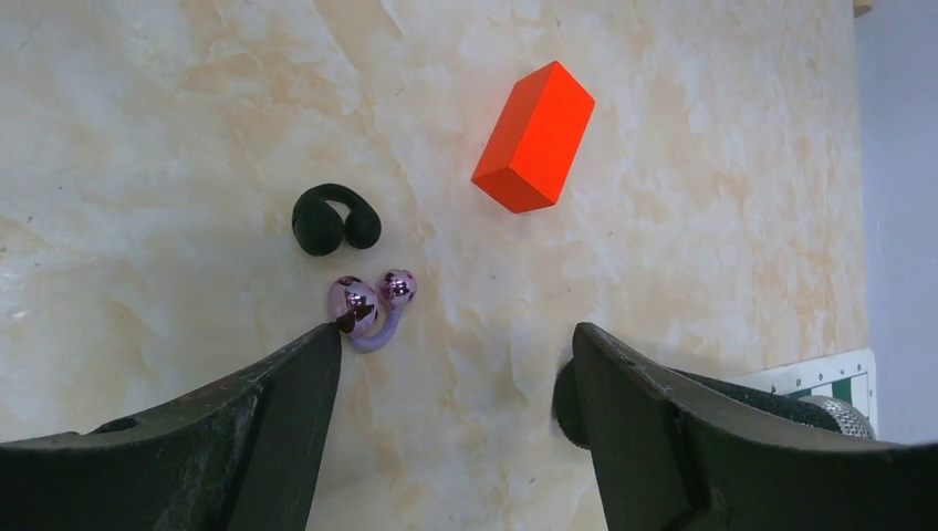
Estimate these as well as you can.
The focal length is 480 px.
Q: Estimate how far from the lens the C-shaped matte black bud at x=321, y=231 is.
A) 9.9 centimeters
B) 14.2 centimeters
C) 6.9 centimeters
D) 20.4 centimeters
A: B)
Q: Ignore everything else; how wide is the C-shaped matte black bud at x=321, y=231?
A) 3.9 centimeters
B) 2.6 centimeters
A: B)
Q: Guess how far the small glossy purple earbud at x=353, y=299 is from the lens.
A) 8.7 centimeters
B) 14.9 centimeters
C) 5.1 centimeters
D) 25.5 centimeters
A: B)
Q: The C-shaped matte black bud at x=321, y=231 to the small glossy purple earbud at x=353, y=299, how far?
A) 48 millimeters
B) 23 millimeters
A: B)
